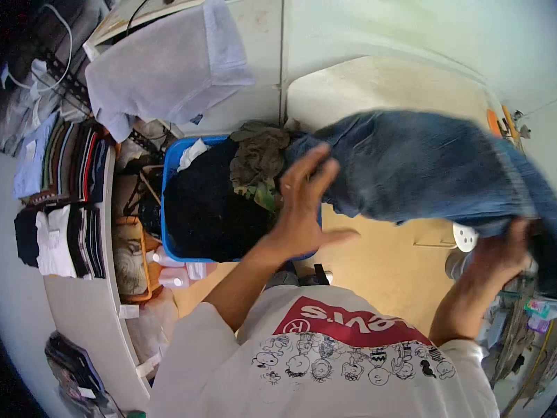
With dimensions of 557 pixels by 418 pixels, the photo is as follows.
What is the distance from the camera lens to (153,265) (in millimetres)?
921

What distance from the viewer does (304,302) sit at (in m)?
0.275

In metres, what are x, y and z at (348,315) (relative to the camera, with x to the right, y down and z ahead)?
(0.093, 0.148, 0.256)

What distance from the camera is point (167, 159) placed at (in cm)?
66.3

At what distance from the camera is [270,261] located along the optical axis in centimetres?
32.0

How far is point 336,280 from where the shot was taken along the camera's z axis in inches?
51.47

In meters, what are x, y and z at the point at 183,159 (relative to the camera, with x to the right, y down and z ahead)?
(-0.353, -0.180, 0.721)

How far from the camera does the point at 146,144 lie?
73.8cm

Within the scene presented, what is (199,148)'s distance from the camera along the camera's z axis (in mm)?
685

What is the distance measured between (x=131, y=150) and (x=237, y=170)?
1.917ft

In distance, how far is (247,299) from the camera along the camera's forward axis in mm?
326

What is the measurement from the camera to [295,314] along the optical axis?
241mm

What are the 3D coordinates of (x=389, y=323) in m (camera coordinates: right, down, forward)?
(0.144, 0.155, 0.227)
